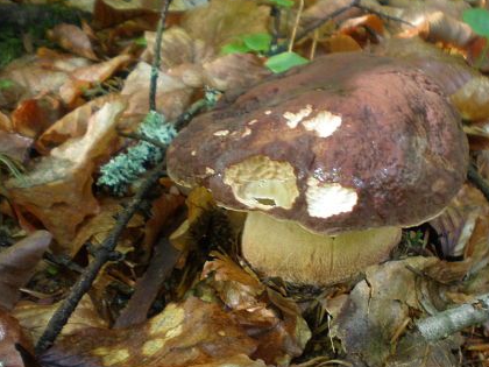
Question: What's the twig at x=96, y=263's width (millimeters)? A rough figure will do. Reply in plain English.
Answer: The twig at x=96, y=263 is roughly 5 mm across.

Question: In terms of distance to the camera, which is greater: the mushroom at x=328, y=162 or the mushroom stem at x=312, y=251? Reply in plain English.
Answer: Ranking the mushroom at x=328, y=162 and the mushroom stem at x=312, y=251 by depth, the farther comes out as the mushroom stem.

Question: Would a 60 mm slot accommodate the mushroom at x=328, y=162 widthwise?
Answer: no

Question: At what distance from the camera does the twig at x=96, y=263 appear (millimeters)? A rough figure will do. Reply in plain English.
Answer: The distance from the camera to the twig at x=96, y=263 comes out to 243 mm.

